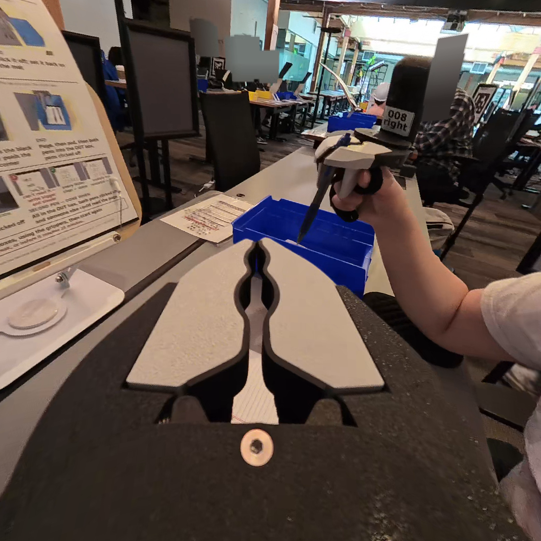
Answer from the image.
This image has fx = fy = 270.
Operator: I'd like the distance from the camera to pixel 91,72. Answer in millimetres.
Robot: 836 mm.
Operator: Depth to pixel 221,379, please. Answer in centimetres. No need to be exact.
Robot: 7 cm.
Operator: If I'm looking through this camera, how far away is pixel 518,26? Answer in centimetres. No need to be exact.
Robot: 479 cm.
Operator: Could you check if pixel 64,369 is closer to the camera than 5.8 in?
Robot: No.
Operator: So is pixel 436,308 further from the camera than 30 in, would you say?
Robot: No.
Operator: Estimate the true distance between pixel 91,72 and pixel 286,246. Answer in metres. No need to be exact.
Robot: 0.92 m.
